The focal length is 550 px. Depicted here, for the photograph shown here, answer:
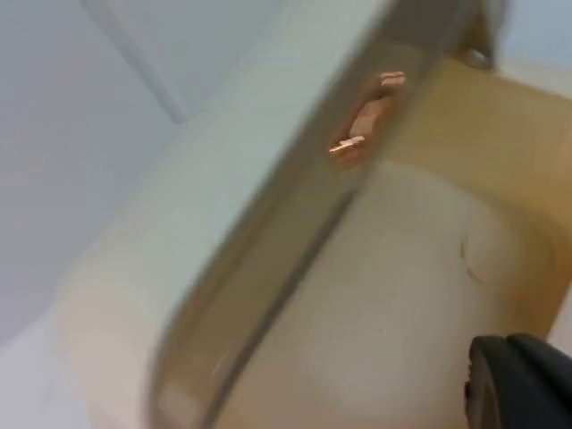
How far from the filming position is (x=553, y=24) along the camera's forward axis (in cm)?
58.6

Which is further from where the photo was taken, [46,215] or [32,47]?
[46,215]

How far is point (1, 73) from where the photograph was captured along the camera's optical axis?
397mm

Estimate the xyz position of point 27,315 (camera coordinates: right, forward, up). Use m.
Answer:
(-0.256, 0.540, -0.090)

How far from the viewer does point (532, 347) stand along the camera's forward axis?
109mm

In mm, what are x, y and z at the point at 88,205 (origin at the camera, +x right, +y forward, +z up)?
(-185, 510, 18)

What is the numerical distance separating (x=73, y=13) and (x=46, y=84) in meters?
0.057

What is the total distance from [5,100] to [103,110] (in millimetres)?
76

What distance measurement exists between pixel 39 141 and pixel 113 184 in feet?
0.272

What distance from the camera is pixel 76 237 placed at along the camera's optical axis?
522 mm

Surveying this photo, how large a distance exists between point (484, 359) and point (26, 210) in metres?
0.452

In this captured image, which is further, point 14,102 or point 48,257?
point 48,257

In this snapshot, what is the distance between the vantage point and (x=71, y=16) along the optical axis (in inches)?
15.95

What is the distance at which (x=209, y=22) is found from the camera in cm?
47.3

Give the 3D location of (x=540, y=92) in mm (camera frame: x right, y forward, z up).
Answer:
(172, 380, 90)

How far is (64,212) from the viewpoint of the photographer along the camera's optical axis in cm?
49.8

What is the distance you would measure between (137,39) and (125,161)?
0.371 feet

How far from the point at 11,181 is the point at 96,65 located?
11.8 centimetres

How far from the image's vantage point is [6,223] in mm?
469

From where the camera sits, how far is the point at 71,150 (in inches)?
18.38

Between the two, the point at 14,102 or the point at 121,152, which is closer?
the point at 14,102
